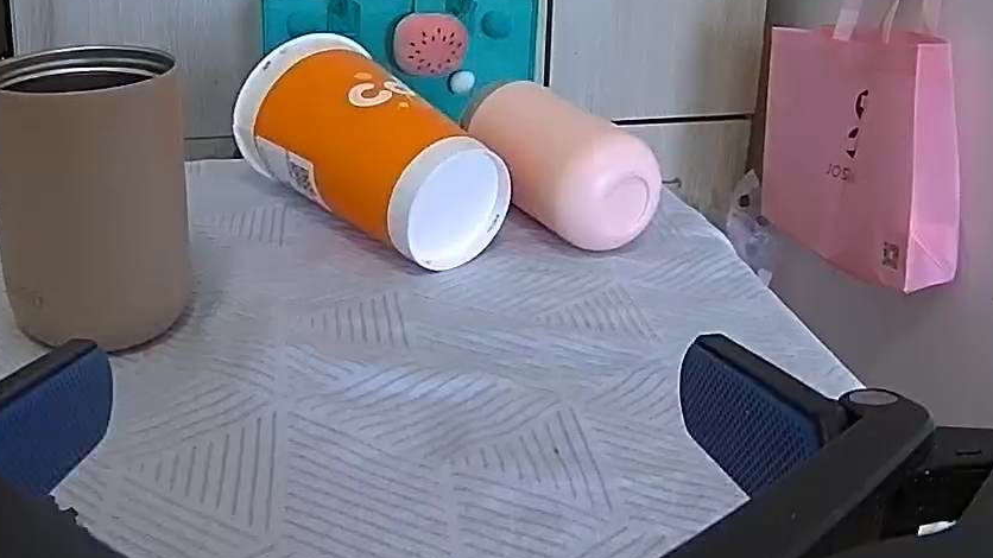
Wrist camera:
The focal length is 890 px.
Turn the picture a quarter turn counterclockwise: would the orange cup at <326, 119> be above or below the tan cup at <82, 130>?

Above.

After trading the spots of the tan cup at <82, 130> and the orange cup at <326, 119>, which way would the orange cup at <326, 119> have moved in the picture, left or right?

Left.

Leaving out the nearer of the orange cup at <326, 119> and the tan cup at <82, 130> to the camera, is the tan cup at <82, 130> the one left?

No.

